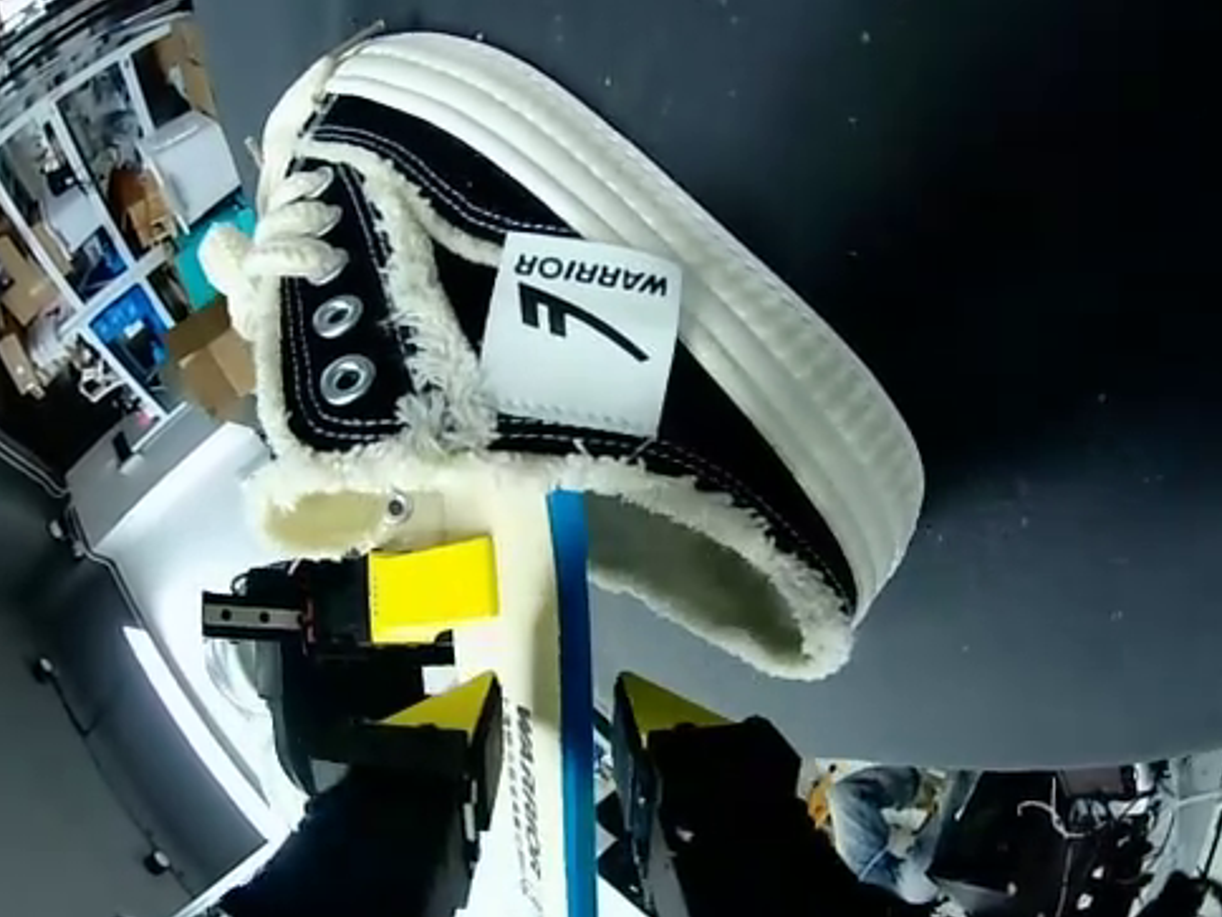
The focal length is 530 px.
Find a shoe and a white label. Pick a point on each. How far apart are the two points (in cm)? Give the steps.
Shoe: pixel (465, 269), depth ≈ 10.3 cm
White label: pixel (581, 322), depth ≈ 9.4 cm
Offset in the image plane ≈ 2.7 cm
Depth offset = 10.3 - 9.4 = 0.9 cm
Distance = √(offset in the image plane² + depth offset²) = √(2.7² + 0.9²) = 2.8 cm
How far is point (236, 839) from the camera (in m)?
1.985
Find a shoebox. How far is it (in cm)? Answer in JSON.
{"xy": [213, 357], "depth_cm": 162.9}
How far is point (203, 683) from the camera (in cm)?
259.8
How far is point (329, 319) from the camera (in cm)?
10.2
